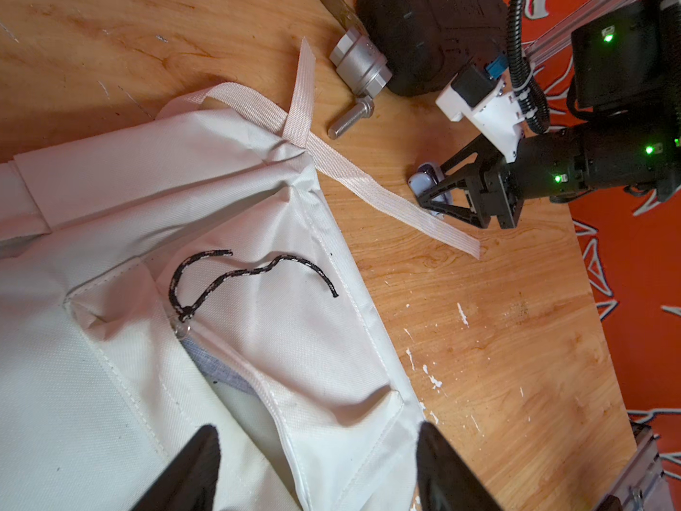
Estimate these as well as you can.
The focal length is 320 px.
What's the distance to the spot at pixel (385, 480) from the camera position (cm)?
Close to 26.3 cm.
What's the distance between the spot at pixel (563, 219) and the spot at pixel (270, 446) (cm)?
63.7 cm
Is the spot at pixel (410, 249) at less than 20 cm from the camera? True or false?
False.
